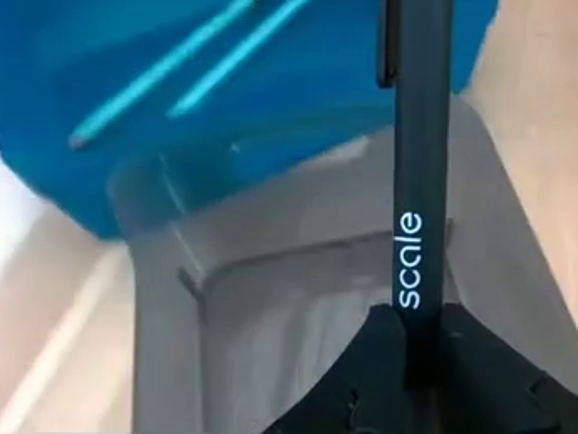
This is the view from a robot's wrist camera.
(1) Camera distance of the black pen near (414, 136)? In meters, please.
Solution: 0.091 m
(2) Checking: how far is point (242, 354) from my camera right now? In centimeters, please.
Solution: 24.2 cm
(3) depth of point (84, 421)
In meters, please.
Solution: 0.236 m
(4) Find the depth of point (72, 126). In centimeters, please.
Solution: 34.8 cm
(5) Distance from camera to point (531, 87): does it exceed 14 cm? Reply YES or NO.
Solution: YES
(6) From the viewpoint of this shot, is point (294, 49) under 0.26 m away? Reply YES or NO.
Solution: NO
